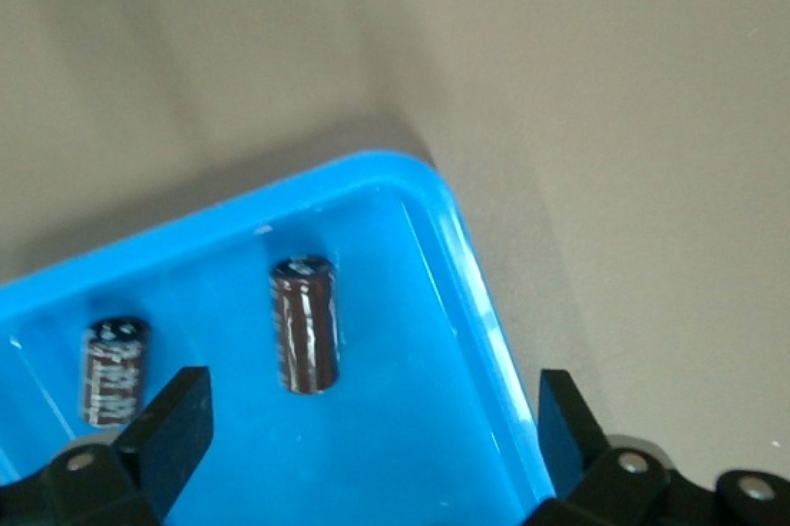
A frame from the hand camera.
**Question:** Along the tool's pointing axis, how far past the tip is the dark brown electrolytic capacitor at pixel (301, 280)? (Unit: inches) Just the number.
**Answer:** 3.2

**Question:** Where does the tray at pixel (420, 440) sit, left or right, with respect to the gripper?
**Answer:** right

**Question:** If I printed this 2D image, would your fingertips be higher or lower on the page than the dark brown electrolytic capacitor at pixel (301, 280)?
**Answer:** lower

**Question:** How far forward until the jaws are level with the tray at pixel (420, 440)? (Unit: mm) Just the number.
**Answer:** 135

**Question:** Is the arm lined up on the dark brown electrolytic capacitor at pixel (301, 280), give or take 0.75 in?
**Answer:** no

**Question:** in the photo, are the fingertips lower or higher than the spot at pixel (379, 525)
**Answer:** higher

